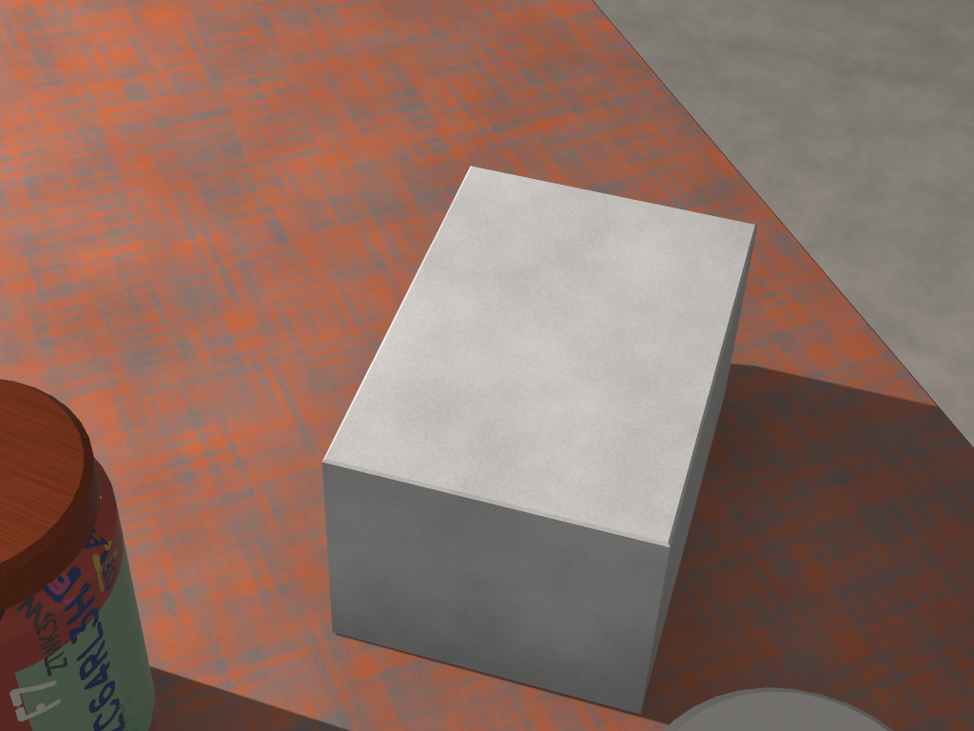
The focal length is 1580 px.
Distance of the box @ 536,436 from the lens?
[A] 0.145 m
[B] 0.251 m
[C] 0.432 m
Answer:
C
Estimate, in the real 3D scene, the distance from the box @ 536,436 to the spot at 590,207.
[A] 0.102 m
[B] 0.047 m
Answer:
A
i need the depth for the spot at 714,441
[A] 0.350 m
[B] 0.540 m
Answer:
B
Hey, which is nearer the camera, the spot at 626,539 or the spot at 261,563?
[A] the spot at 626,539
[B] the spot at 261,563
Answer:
A
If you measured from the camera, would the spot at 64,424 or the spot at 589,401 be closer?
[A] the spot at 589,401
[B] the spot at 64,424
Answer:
B
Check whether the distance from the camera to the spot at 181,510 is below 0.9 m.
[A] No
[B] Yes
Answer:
B
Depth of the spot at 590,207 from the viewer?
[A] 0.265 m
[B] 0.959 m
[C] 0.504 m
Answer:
C
